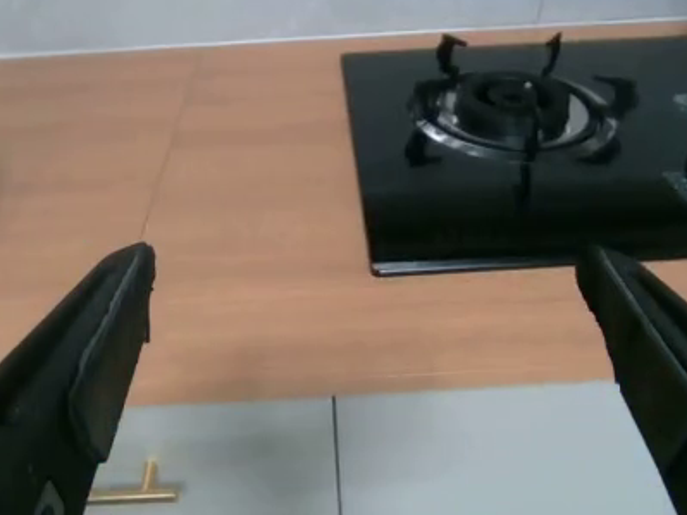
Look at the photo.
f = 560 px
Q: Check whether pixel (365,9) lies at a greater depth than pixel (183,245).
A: Yep.
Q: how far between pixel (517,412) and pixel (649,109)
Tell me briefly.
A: 0.385 m or so.
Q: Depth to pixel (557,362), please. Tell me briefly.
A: Looks like 0.375 m.
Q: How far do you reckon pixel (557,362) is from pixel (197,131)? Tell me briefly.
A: Best guess: 0.414 m.
